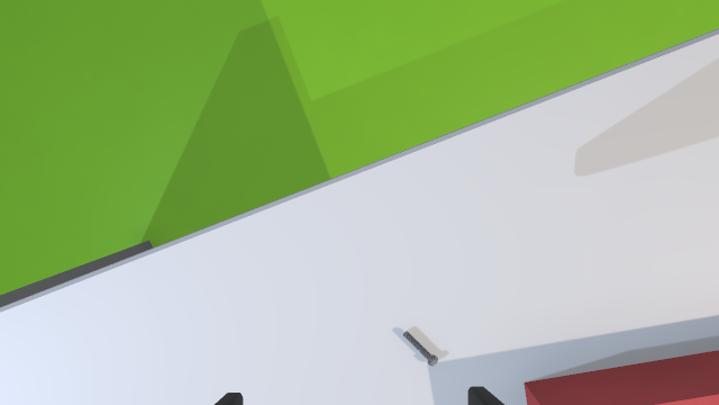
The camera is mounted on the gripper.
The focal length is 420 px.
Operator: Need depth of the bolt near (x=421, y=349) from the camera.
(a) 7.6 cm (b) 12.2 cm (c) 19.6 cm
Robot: (c)
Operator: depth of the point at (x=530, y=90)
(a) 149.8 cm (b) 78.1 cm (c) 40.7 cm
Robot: (b)
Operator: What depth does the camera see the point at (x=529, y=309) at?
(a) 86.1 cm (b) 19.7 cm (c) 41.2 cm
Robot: (b)
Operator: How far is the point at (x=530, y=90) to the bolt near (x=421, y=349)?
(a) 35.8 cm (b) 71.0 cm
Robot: (b)
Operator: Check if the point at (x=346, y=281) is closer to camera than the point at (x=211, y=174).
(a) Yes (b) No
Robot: (a)
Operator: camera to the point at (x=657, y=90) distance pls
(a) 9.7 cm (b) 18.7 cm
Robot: (b)
